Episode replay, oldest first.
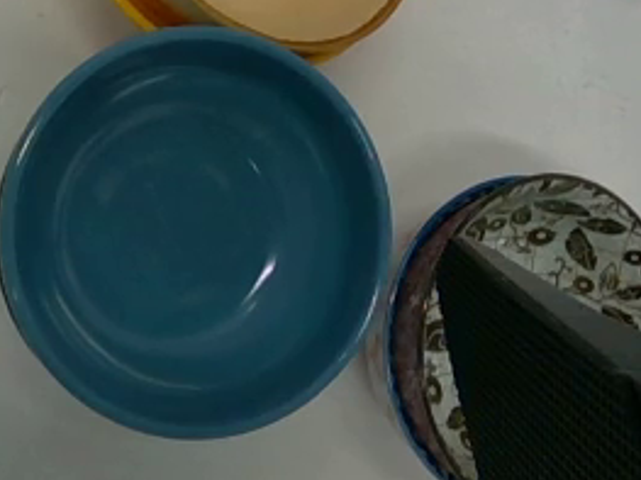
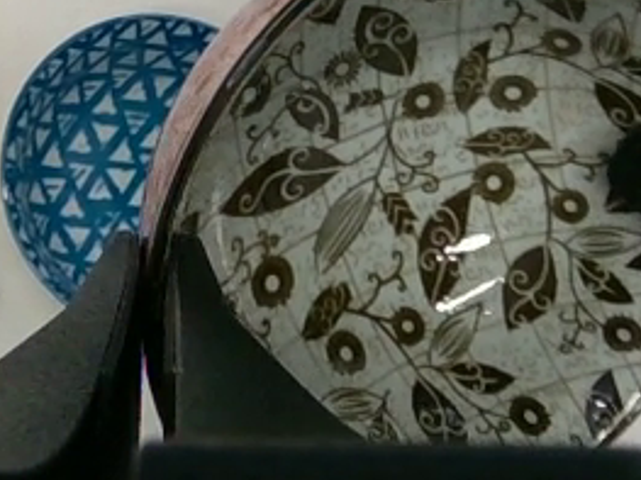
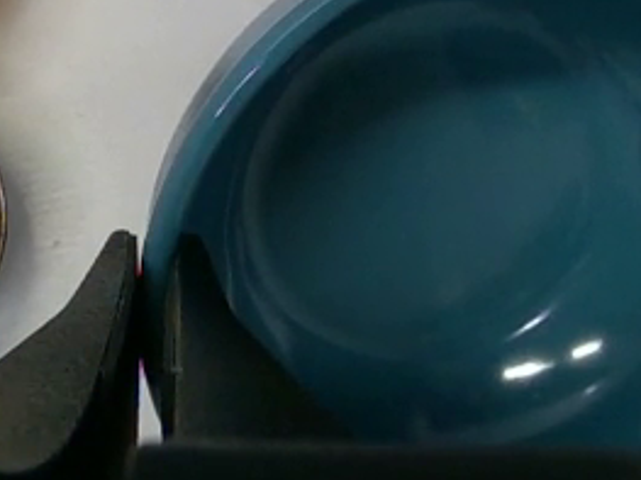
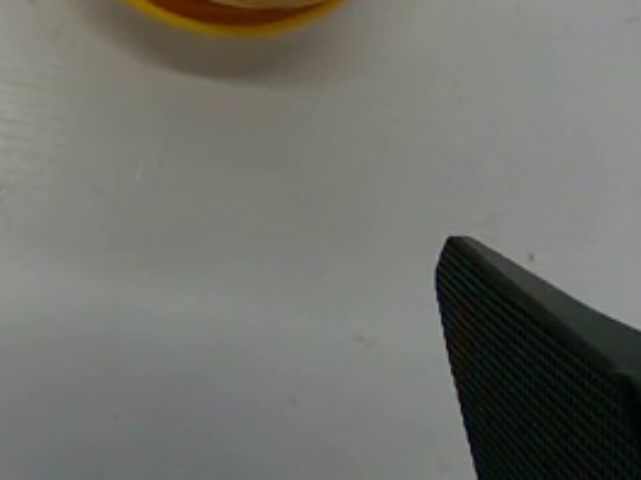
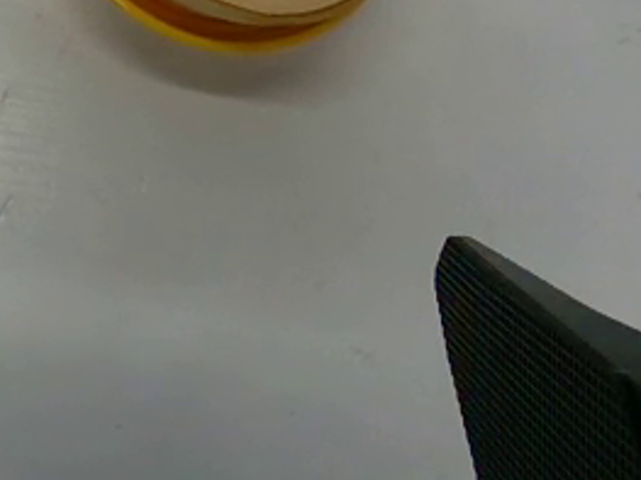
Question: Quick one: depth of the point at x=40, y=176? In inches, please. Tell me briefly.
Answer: It's roughly 13.1 in from the lens.

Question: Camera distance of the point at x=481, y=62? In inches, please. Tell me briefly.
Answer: 15.6 in from the camera.

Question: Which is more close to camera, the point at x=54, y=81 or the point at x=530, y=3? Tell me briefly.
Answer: I'd say the point at x=54, y=81.

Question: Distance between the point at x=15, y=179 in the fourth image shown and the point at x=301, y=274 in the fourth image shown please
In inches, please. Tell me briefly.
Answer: Best guess: 4.3 in.

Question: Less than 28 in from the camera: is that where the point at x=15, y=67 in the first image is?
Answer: yes

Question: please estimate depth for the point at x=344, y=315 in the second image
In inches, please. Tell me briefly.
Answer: Somewhere near 8.1 in.

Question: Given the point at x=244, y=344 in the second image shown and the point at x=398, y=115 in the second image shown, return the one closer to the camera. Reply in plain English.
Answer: Should be the point at x=244, y=344 in the second image shown.

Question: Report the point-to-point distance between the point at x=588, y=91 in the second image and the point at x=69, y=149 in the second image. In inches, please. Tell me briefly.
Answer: I'd say 8.8 in.

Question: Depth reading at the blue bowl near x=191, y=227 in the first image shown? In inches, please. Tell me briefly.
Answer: I'd say 12.1 in.

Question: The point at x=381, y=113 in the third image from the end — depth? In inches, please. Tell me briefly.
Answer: I'd estimate 7.0 in.

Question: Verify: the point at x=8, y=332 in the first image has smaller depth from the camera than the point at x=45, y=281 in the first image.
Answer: no

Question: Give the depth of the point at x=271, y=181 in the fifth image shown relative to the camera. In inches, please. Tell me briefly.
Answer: Looks like 14.3 in.

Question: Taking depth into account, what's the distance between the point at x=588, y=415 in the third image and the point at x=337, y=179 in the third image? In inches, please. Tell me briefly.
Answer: Around 2.6 in.

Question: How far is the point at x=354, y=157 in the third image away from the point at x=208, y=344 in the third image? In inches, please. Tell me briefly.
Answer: Around 3.4 in.

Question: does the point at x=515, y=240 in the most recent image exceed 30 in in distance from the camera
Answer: no

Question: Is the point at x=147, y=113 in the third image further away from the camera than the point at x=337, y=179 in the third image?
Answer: yes

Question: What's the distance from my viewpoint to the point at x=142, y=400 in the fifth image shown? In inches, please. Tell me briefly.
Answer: It's 13.5 in away.

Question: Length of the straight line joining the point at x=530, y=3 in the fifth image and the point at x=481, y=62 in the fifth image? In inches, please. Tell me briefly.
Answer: Around 1.4 in, point to point.

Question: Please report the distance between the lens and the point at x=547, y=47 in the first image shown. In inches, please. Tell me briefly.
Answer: Roughly 16.9 in from the viewpoint.

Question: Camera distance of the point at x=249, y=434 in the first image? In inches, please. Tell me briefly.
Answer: Maybe 14.4 in.

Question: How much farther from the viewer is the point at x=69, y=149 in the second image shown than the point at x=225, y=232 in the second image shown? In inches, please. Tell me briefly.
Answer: 6.8 in, approximately.

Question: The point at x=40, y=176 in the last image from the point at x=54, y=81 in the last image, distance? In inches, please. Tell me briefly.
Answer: About 1.4 in, straight-line.

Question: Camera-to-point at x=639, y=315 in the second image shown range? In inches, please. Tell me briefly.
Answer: Depth: 7.9 in.

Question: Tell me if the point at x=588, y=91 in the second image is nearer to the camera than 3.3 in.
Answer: no

